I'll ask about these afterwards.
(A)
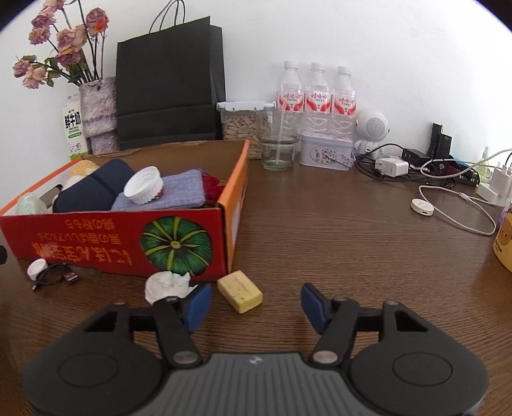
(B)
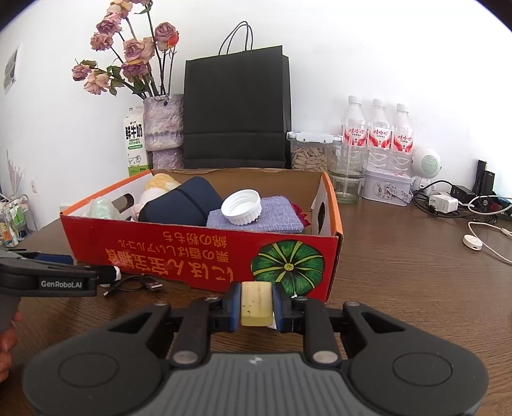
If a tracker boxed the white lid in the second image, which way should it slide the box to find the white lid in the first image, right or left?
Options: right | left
left
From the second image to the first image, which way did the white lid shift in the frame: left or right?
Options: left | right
left
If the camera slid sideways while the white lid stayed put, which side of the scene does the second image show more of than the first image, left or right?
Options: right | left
left
